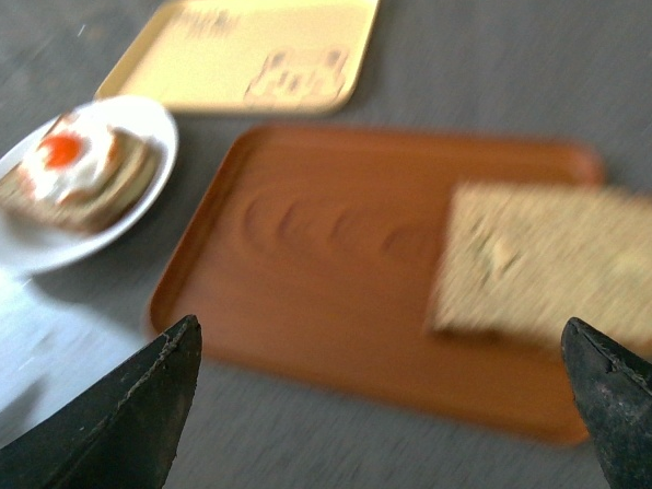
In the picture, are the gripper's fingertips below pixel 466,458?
No.

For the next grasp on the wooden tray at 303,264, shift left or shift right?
Measured against the claw, the wooden tray at 303,264 lies left.

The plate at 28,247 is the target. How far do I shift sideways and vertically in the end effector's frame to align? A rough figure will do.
To line the gripper up with the plate at 28,247 in its own frame, it should move 28cm left and 13cm down.

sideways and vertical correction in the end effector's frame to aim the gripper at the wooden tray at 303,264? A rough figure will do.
The sideways and vertical offset from the gripper's axis to the wooden tray at 303,264 is 4cm left and 12cm down.

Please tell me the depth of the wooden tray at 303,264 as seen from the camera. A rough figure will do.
The range from the camera to the wooden tray at 303,264 is 33cm.

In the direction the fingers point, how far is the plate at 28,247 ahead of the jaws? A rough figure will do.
The axial distance from the jaws to the plate at 28,247 is 24cm.

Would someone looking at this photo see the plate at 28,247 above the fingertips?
Yes.

